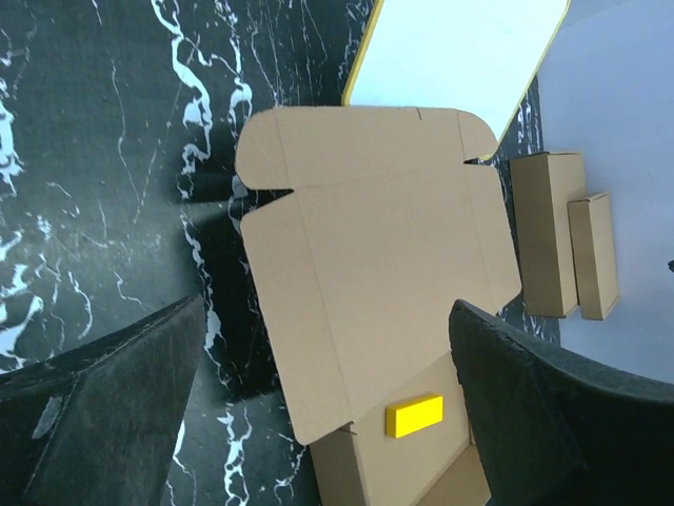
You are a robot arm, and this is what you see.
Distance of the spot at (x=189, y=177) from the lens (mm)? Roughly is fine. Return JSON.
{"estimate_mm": 295}
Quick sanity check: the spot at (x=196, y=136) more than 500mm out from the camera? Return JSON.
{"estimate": false}
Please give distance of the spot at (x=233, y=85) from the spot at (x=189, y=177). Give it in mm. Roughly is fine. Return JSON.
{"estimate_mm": 86}
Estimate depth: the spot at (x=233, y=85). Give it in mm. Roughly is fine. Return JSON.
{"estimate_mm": 323}
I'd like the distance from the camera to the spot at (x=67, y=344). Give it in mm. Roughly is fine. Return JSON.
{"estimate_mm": 239}
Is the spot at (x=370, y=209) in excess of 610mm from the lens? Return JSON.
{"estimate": false}
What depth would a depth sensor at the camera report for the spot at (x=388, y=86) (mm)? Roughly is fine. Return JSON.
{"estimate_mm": 380}
